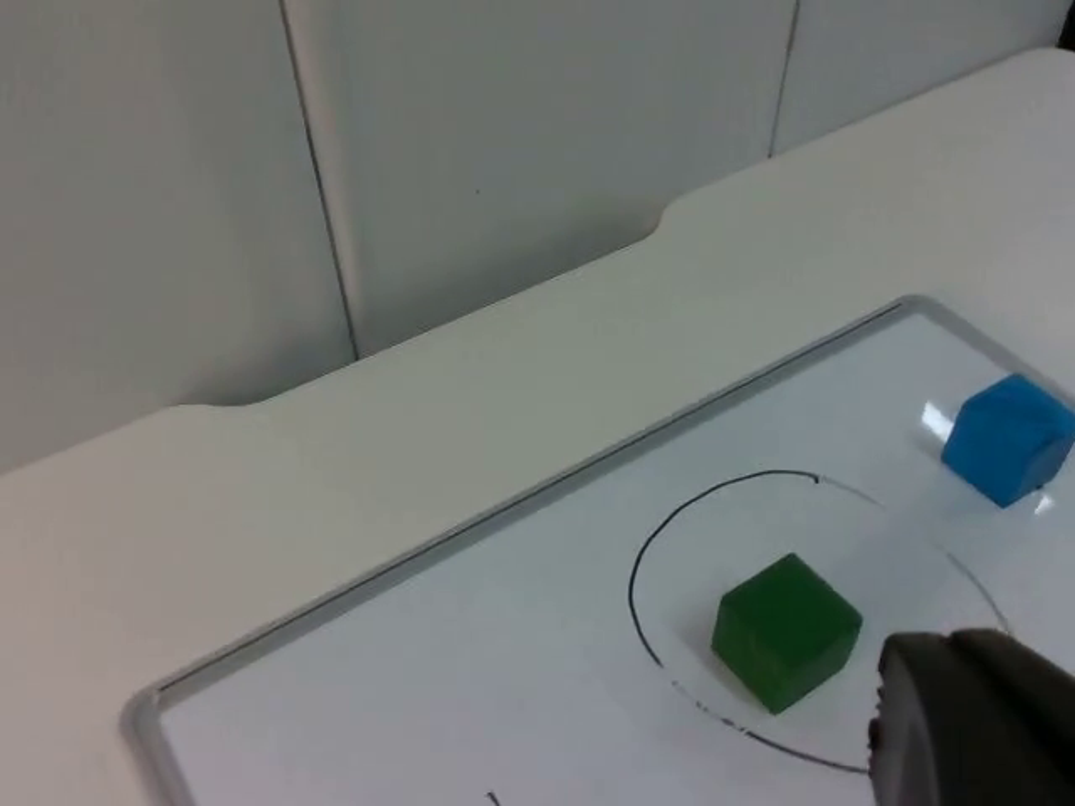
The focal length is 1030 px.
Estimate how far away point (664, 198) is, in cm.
85.8
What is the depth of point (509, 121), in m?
0.71
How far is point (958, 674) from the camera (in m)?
0.10
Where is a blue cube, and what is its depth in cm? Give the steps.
Location: (1005, 437)
Opposite edges: (975, 485), (1045, 391)
Size in pixels = sqrt((1045 - 975)**2 + (485 - 391)**2) = 117 px
Physical size ~ 6.7 cm
Depth = focal length * physical size / size in pixels = 1030 * 6.7 / 117 = 59.0 cm
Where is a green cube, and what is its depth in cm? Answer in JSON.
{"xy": [785, 632], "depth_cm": 49.3}
